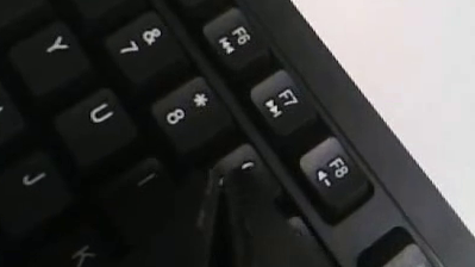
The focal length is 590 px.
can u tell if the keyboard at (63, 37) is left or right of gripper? left
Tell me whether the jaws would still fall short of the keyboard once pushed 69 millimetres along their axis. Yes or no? no
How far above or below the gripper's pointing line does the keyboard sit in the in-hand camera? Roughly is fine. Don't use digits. up: thirty-five millimetres
